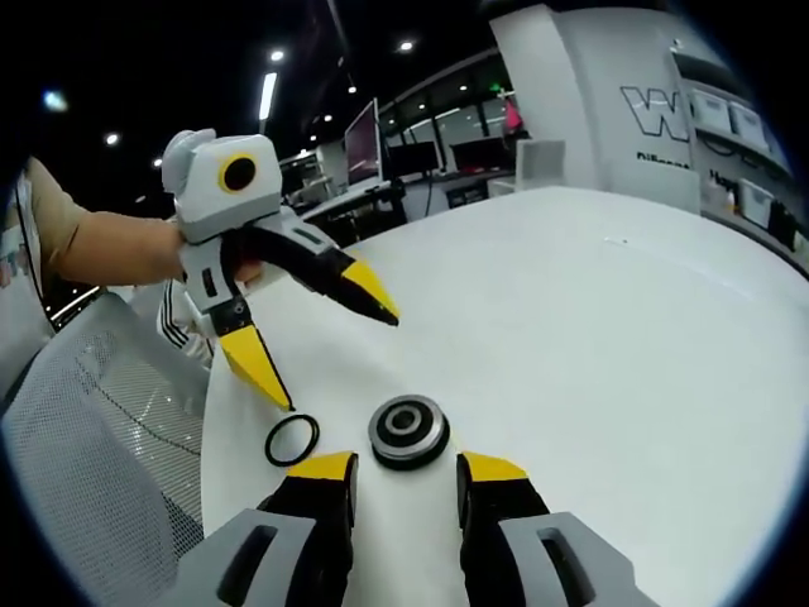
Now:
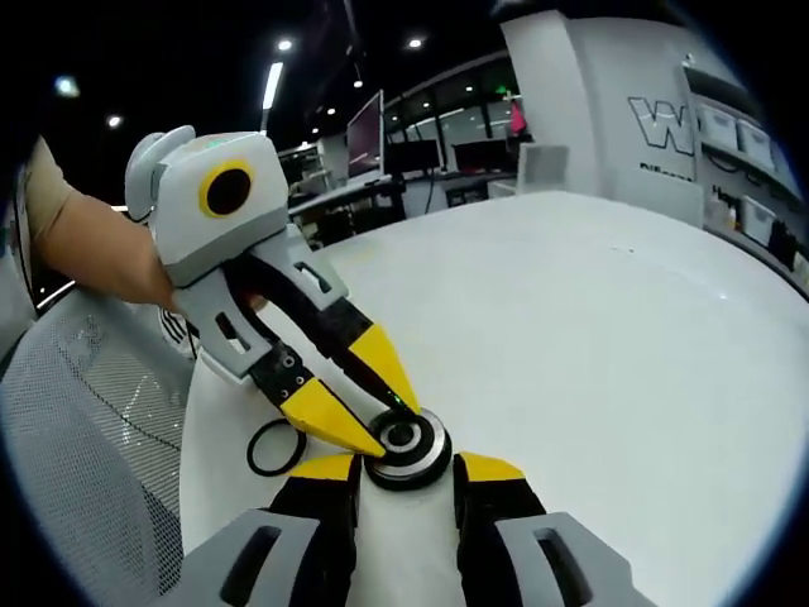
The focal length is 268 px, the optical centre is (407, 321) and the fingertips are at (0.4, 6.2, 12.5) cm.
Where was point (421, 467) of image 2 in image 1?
[422, 446]
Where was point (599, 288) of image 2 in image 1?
[593, 280]
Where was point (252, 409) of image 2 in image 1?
[269, 405]
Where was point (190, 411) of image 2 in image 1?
[209, 408]
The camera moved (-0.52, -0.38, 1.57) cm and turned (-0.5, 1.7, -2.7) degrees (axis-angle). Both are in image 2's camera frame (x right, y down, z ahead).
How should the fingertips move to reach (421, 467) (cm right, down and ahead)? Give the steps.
Same point in image 1: (422, 446)
Lens distortion: too large to triangulate
Estimated depth: about 10.4 cm
Right of the camera: about 0.6 cm
Down from the camera: about 6.4 cm
Offset = (right, down, depth) - fingertips = (0.6, 6.4, 10.4) - (0.4, 6.2, 12.5) = (0.2, 0.2, -2.1) cm
Between the fingers? yes
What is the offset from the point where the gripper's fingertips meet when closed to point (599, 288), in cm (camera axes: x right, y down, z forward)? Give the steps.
Same point in image 1: (593, 280)
Lens distortion: too large to triangulate
Estimated depth: about 22.7 cm
Right of the camera: about 20.2 cm
Down from the camera: about -3.4 cm
Offset = (right, down, depth) - fingertips = (20.2, -3.4, 22.7) - (0.4, 6.2, 12.5) = (19.8, -9.6, 10.2) cm
Between the fingers? no
